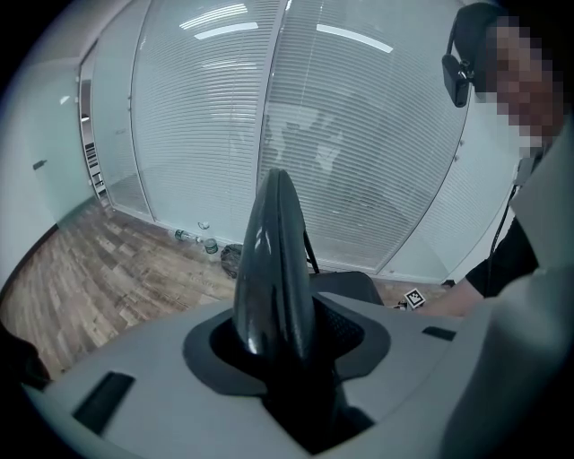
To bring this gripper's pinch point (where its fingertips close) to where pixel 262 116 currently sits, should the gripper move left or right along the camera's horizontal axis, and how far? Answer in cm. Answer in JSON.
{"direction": "left", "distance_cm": 12.5}

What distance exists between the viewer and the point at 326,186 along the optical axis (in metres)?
0.710

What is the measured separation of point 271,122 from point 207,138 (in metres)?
0.376

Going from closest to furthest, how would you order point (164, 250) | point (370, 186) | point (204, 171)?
point (370, 186)
point (204, 171)
point (164, 250)

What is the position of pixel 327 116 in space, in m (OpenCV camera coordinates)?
(0.187, -0.521, 0.508)

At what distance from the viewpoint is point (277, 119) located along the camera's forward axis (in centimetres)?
54.4

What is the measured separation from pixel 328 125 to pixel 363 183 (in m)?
0.349

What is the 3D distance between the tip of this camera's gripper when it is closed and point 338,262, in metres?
1.035

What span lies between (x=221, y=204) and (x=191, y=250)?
1.579 ft

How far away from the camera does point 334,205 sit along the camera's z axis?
2.520 ft

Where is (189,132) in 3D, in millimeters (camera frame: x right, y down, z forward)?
(-575, -574, 595)

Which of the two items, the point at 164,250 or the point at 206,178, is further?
the point at 164,250

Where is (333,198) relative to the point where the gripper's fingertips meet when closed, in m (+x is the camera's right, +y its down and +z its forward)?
(0.255, -0.230, 0.634)

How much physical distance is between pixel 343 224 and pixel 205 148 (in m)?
0.956

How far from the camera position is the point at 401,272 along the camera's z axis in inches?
40.02

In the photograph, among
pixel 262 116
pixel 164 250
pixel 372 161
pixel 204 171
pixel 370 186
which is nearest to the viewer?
pixel 262 116

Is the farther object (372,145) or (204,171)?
(204,171)

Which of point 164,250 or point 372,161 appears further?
point 164,250

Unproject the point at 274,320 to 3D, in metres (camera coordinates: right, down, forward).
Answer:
(-0.007, 0.053, 0.069)

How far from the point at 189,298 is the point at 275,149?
103.1 centimetres

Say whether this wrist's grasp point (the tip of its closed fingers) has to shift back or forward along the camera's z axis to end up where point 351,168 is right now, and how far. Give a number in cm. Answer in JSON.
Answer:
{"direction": "forward", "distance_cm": 52.3}

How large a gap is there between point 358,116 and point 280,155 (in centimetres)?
42.9

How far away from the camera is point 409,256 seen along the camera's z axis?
35.46 inches

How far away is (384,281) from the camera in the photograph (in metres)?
1.051

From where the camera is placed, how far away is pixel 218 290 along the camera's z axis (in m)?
0.793

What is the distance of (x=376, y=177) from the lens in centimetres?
63.0

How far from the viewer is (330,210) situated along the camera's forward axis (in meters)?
0.788
